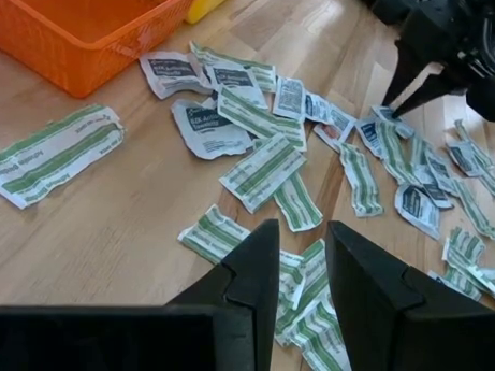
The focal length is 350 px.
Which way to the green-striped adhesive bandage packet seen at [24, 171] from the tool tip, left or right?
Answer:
left
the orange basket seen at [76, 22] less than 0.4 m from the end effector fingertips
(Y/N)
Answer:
Y
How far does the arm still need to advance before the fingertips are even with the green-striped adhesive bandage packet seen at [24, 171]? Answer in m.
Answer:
0.085 m
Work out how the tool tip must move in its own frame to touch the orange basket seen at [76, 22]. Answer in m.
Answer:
left by 0.163 m / up by 0.080 m / forward by 0.199 m
